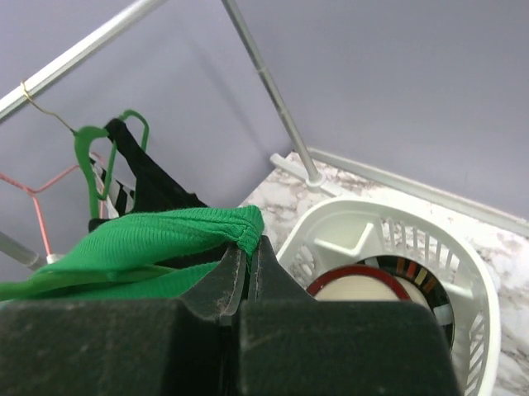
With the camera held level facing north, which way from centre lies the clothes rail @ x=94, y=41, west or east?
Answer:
west
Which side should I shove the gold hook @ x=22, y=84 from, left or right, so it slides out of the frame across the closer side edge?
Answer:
right
